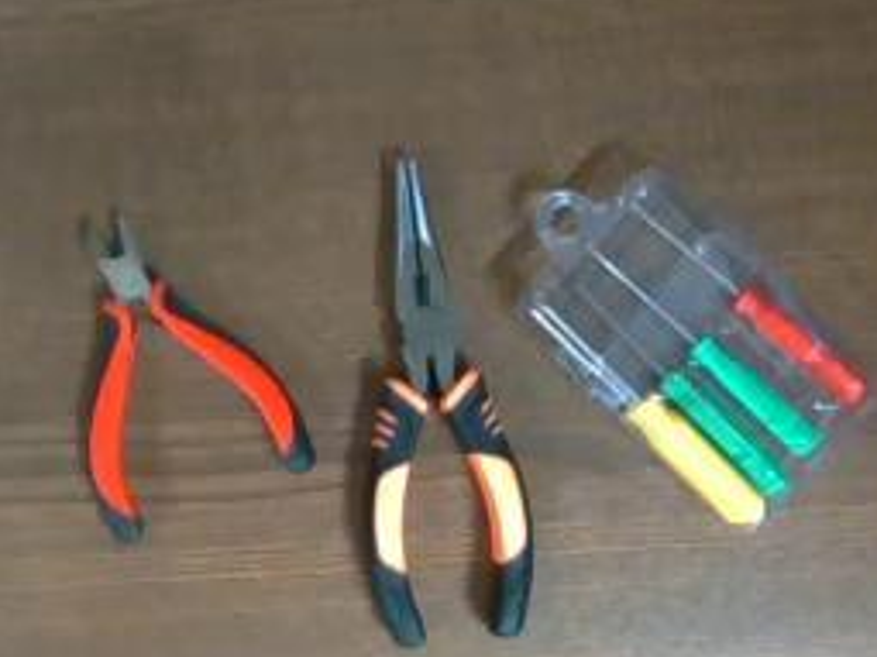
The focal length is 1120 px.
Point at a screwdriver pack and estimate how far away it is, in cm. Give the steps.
Pixel: (679, 328)
Endpoints: (545, 196), (818, 469)
Size in pixels = √((818 - 545)² + (469 - 196)²) = 386 px
Real size ≈ 13.7 cm
Depth = focal length · real size / size in pixels = 1120 · 13.7 / 386 = 39.8 cm
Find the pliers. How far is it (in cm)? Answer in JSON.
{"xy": [135, 287], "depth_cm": 38.9}
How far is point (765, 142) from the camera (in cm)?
40.0
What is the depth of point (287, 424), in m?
0.39
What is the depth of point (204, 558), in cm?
39.5
